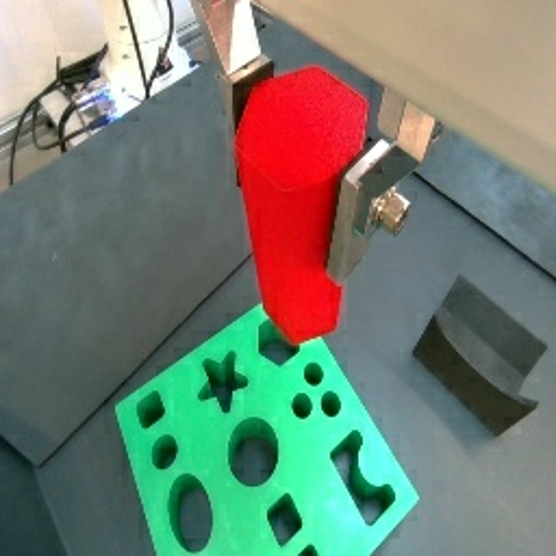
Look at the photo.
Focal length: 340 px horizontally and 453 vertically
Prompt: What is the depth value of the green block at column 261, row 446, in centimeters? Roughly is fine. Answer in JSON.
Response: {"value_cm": 39}

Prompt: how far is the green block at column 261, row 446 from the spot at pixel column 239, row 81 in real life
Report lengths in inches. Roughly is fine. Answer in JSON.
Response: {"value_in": 13}

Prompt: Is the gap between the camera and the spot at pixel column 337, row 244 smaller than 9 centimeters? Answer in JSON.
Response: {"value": false}

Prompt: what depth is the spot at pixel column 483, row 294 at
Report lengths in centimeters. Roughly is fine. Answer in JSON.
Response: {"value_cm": 45}

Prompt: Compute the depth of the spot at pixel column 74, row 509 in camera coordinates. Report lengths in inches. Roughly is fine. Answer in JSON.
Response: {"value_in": 14}

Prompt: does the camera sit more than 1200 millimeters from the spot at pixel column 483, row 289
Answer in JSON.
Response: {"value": false}

